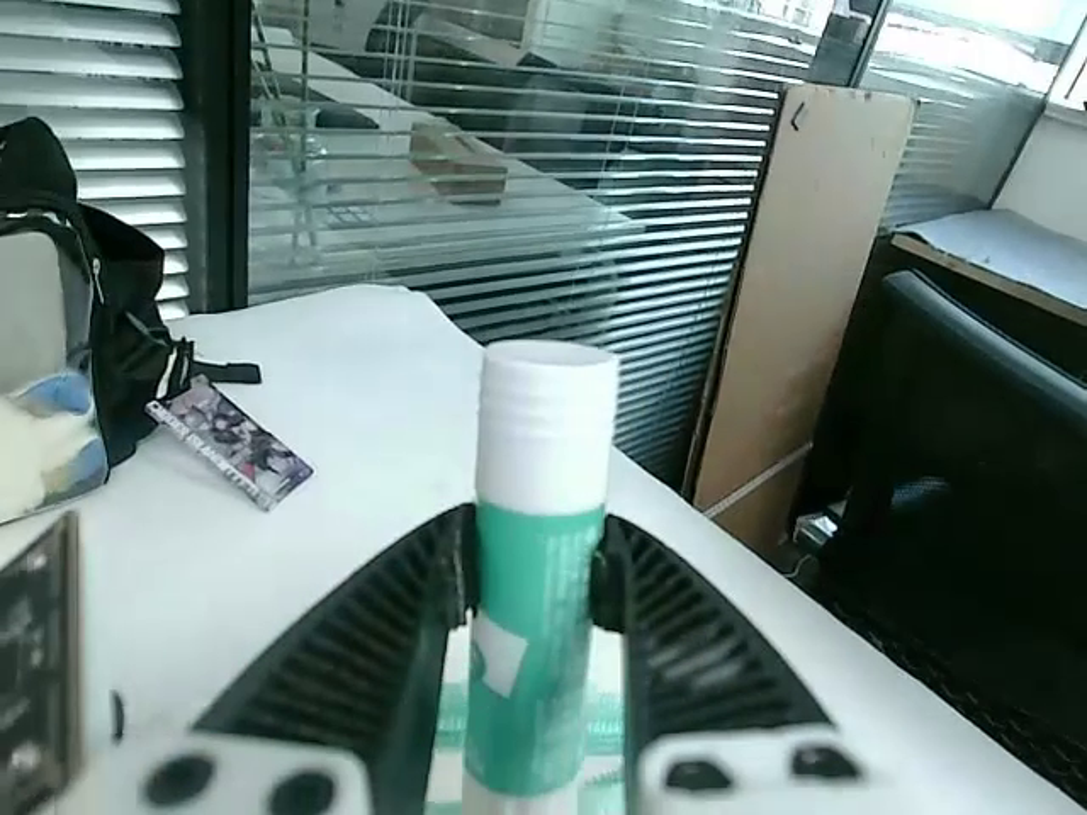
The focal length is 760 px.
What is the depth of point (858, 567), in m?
0.684
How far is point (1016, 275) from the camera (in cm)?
125.3
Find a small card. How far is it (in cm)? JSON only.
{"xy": [230, 442], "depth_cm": 48.7}
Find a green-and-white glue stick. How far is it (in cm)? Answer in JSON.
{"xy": [544, 681], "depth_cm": 13.0}
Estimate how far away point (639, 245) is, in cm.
100.6
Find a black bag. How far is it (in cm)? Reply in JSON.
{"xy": [85, 325], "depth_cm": 40.6}
